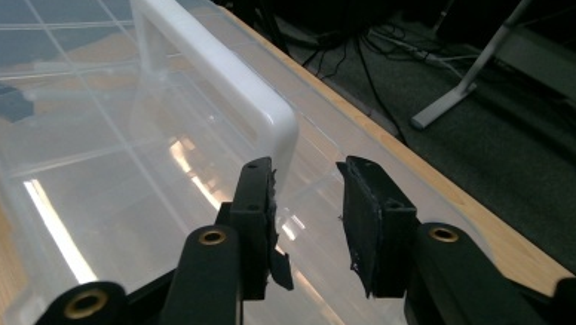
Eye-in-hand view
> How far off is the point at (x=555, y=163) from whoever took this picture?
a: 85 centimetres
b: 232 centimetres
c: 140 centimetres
c
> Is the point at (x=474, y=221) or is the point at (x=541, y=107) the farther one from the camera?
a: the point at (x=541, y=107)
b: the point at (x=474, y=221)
a
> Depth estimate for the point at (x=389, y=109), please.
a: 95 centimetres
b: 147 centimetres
b
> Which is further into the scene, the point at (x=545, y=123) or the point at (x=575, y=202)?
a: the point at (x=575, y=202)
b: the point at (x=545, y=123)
b
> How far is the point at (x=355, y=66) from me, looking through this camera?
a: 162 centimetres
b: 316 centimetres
a
